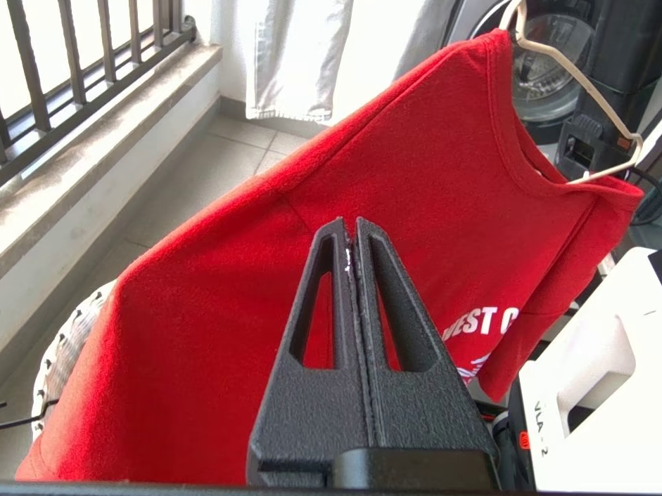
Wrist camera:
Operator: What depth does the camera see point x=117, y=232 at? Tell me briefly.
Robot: 44.7 inches, roughly.
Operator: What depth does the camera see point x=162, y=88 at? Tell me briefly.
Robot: Approximately 47.9 inches.
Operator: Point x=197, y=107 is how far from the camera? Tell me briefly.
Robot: Somewhere near 57.0 inches.
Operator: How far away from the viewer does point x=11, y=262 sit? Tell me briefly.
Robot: 29.3 inches.
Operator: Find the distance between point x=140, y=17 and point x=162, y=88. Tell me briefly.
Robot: I'd say 7.4 inches.
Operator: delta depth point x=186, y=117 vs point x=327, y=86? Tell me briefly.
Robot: 18.0 inches.
